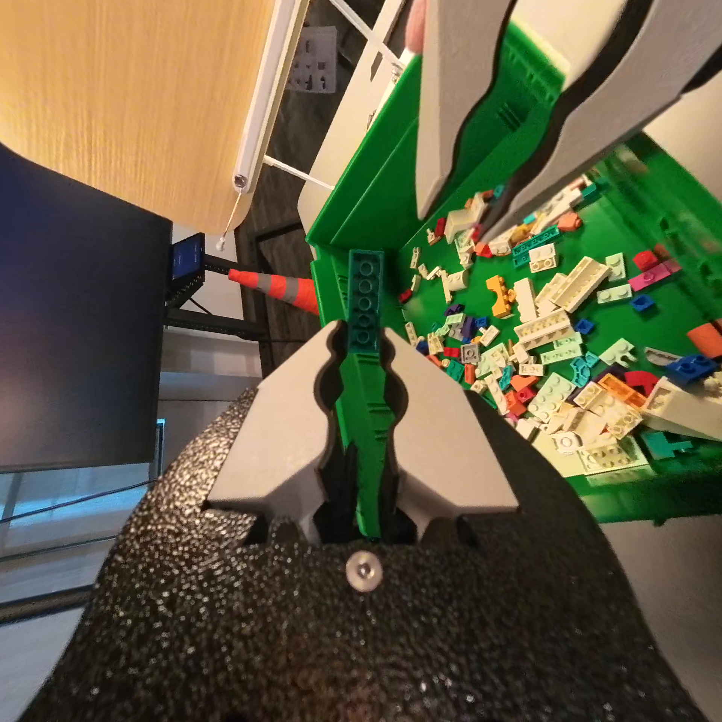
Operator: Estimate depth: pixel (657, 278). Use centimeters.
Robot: ~16.8 cm.
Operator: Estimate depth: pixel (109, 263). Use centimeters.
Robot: ~117.5 cm.
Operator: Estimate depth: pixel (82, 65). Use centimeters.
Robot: ~25.4 cm.
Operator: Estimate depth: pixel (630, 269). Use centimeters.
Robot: ~18.1 cm.
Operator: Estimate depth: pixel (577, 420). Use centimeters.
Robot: ~19.1 cm.
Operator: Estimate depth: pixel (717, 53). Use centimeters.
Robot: ~7.3 cm.
